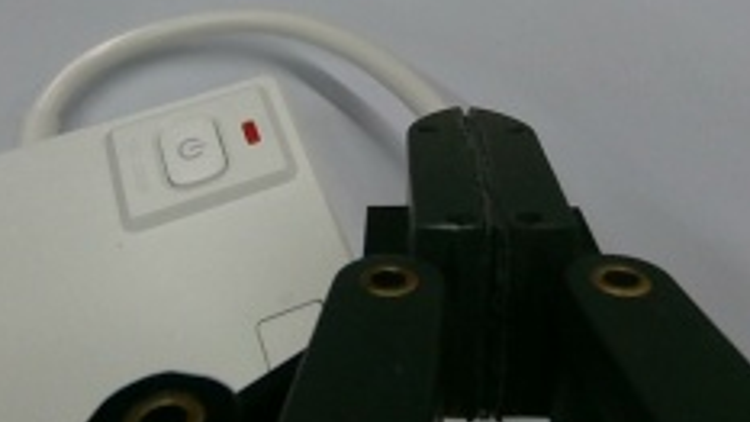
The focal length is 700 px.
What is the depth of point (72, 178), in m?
0.154
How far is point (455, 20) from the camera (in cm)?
22.1
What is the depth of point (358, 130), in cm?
19.5
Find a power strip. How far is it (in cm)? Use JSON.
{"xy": [133, 252], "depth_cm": 14.4}
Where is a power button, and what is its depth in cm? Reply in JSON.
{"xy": [191, 140], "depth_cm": 15.8}
